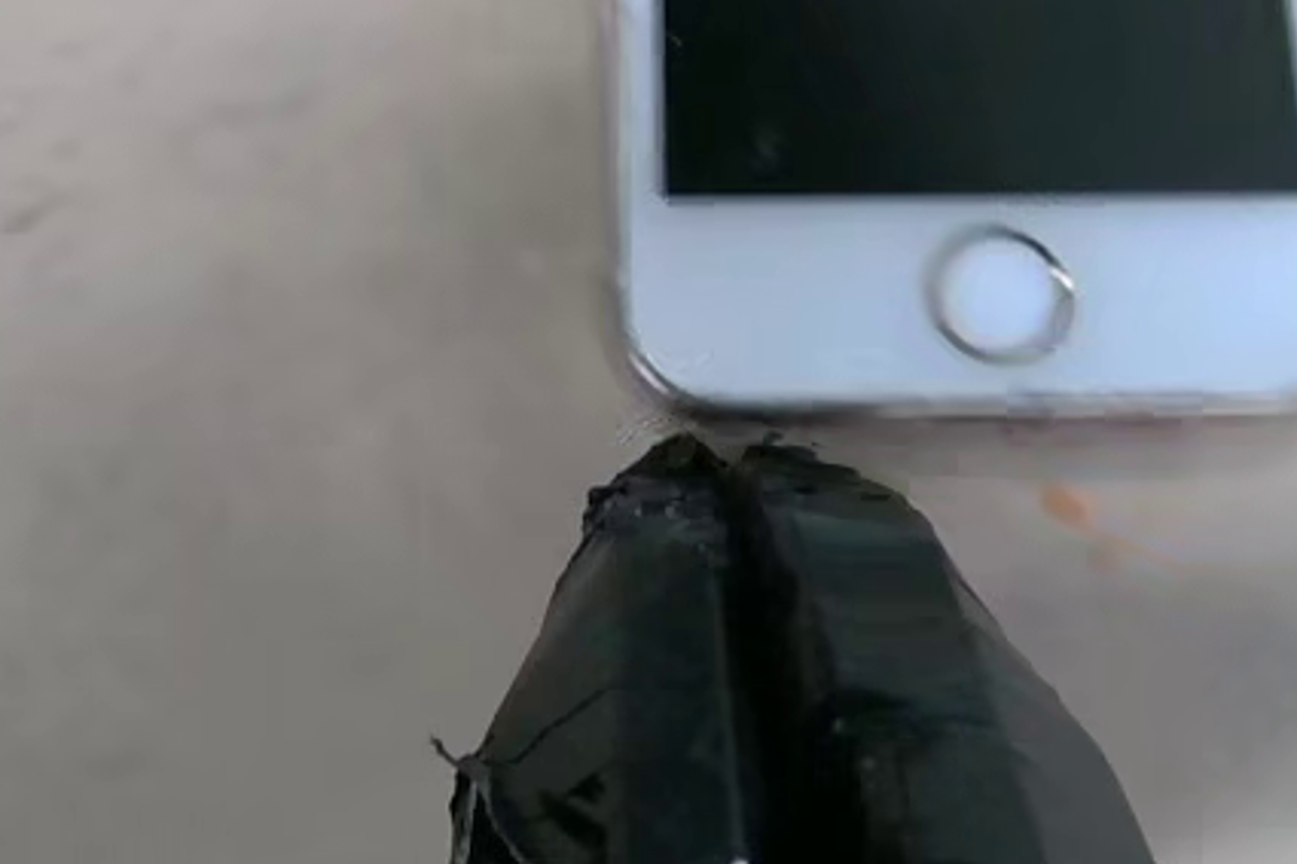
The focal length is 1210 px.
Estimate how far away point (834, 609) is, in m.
0.068
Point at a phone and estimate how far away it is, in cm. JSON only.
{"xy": [999, 199], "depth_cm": 10.2}
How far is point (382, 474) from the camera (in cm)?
10.3
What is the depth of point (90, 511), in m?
0.103
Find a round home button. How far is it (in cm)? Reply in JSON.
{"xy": [999, 288], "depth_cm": 10.1}
